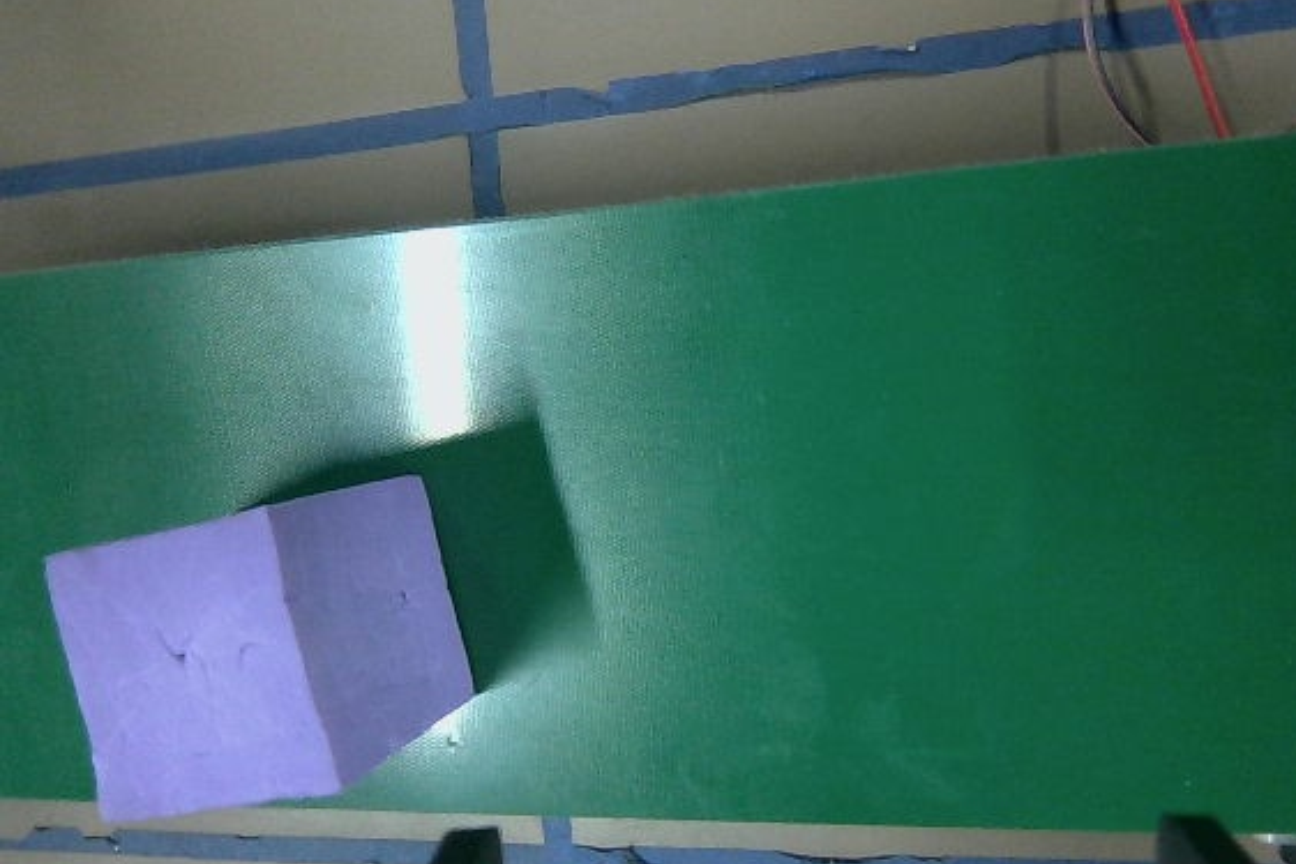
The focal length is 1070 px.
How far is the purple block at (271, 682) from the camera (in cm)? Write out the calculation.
Physical size ≈ 6.0 cm
Opposite edges: (233, 517), (298, 798)
Apparent size = √((298 - 233)² + (798 - 517)²) = 288 px
Depth = focal length · physical size / apparent size = 1070 · 6.0 / 288 = 22.3 cm
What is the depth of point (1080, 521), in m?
0.233
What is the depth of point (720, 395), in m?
0.247
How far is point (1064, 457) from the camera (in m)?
0.232
